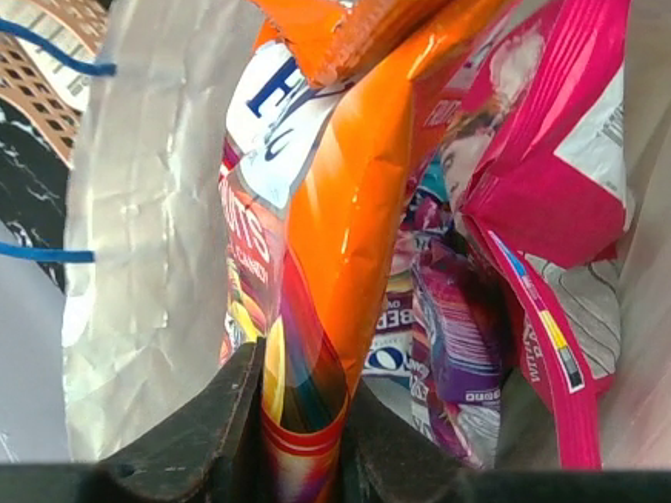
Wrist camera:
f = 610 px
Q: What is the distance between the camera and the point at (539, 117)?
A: about 7.6 in
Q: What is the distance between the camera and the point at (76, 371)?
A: about 9.7 in
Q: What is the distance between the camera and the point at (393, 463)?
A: about 3.0 in
